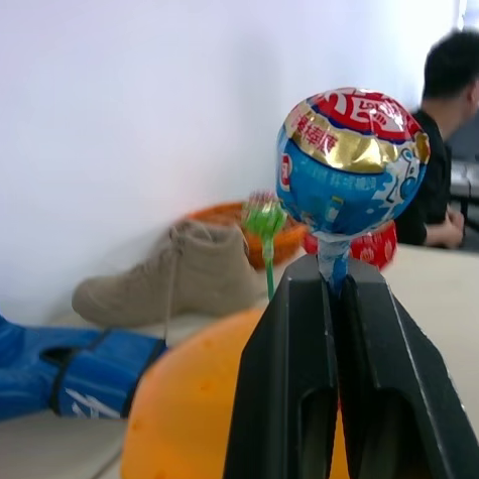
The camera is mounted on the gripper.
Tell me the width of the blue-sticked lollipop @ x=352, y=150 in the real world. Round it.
Around 0.03 m, I'd say.
